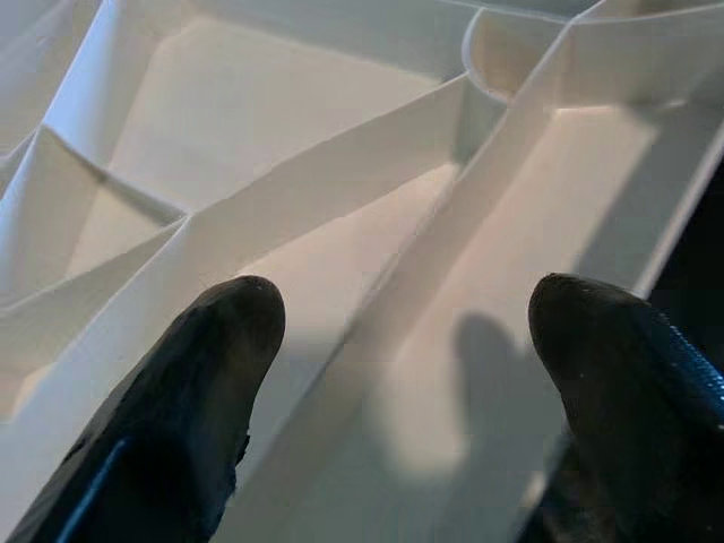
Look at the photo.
Can you tell how far the spot at pixel <467, 283> is from the camera?
A. 13.4 centimeters
B. 23.3 centimeters
C. 7.8 centimeters
A
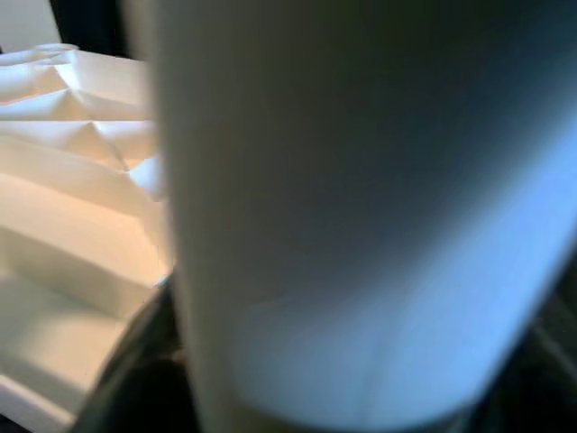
Can you tell how far the spot at pixel <432, 189> is from the camera?
A. 5.0 centimeters
B. 10.2 centimeters
A
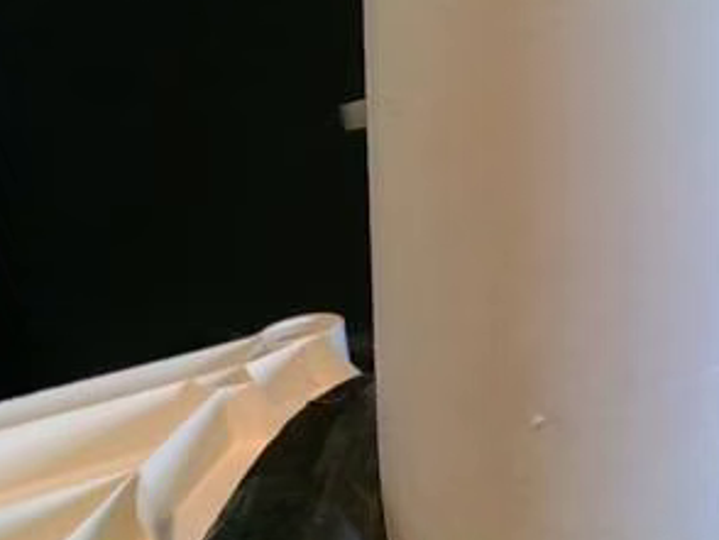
Can you tell how far the spot at pixel <661, 492> is from the camera?
A. 3.2 centimeters
B. 10.8 centimeters
C. 5.8 centimeters
D. 19.9 centimeters
C
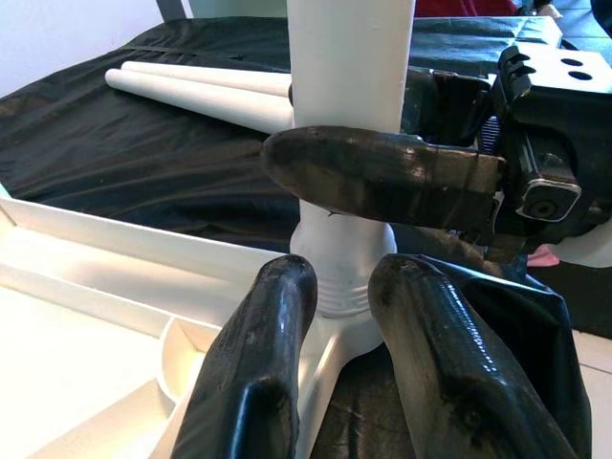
Can you tell how far the spot at pixel <579, 214> is from the camera?
A. 10.4 centimeters
B. 16.0 centimeters
A
